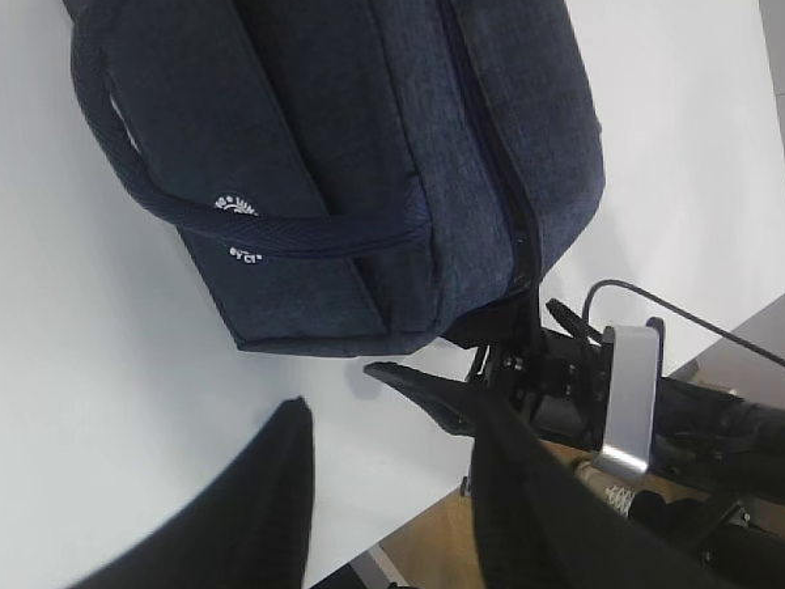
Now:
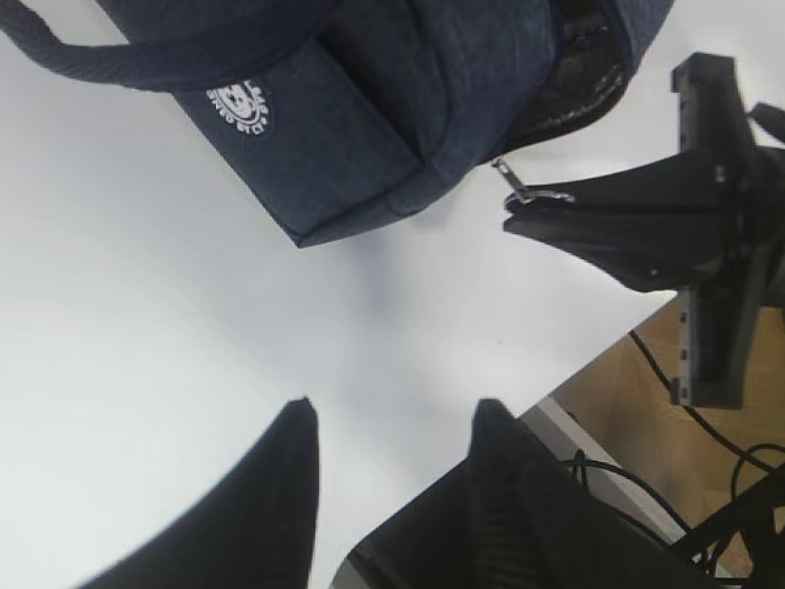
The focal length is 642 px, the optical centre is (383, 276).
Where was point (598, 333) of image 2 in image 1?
[458, 469]
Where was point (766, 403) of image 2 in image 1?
hidden
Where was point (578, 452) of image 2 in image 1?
[392, 584]
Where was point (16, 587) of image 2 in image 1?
out of view
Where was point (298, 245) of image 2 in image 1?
[240, 347]
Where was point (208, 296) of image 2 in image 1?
[139, 380]
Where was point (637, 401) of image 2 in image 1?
[438, 542]
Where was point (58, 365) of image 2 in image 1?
out of view
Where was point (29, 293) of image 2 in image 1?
out of view
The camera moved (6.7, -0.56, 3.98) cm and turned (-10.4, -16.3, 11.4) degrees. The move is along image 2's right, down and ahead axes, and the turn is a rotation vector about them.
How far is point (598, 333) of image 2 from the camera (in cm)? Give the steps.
Same point in image 1: (458, 469)
Lens distortion: small
Without the rotation = (458, 469) rotated by (10.4, 16.3, -11.4) degrees = (676, 320)
Parallax in x = 676 - 598 = 78 px
Pixels from centre = 676 - 383 = 293 px
Depth = (focal length * move right - pixels from centre * move ahead) / parallax = (642 * 6.7 - 293 * 3.98) / 78 = (4301.4 - 1166.14) / 78 = 3135.26 / 78 = 40.2 cm
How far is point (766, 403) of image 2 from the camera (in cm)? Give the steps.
Same point in image 1: hidden, so can't triangulate
Depth by eye ~ 126.9 cm
